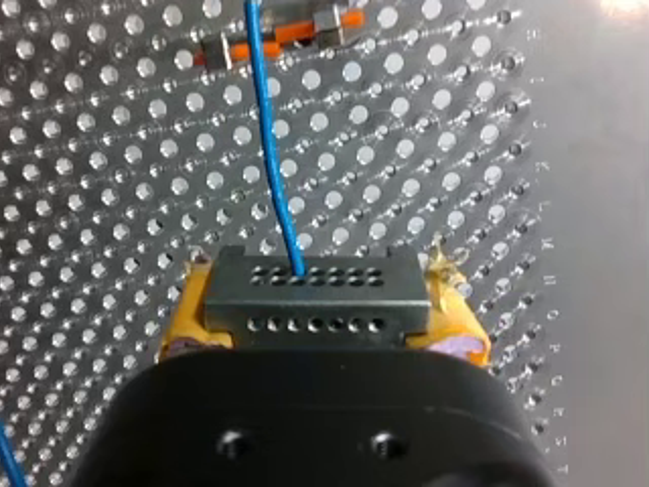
Depth reading at the connector at pixel (313, 299)? Measure in millimetres. A rough figure will do. Return JSON. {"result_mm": 116}
Depth reading at the spot at (3, 414)? Measure in millimetres. A rough figure will do. Return JSON. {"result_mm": 391}
Depth reading at the spot at (345, 159)? Measure in millimetres. A rough figure will do. Return JSON. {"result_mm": 307}
Depth reading at the spot at (69, 376)? Measure in millimetres. A rough figure will do. Return JSON. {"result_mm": 374}
Depth reading at the spot at (374, 118)? Measure in millimetres. A rough figure will do. Return JSON. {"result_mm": 299}
Depth reading at the spot at (110, 203)? Measure in millimetres. A rough figure will do. Return JSON. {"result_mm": 332}
I'd like the distance from the camera to the spot at (7, 419). Measure in millimetres. A rough figure will do. Return JSON. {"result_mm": 392}
Checking: how far is the connector at pixel (313, 299) from the spot at (110, 203)? Measure in millimetres. A rough figure will do. Return JSON. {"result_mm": 246}
